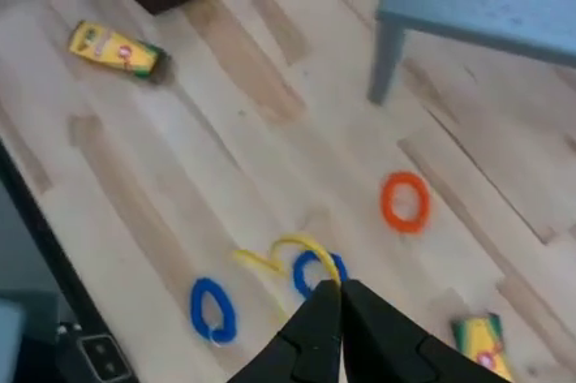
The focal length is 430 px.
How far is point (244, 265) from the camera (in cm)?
39.1
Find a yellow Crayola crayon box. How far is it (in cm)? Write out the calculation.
Position in the image: (132, 56)
Endpoints: (73, 34), (164, 69)
Span in pixels = sqrt((164 - 73)^2 + (69 - 34)^2) = 97 px
True span: about 10.2 cm
Depth = focal length * true span / span in pixels = 430 * 10.2 / 97 = 45.2 cm
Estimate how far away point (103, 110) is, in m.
0.436
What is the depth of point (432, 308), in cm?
36.9
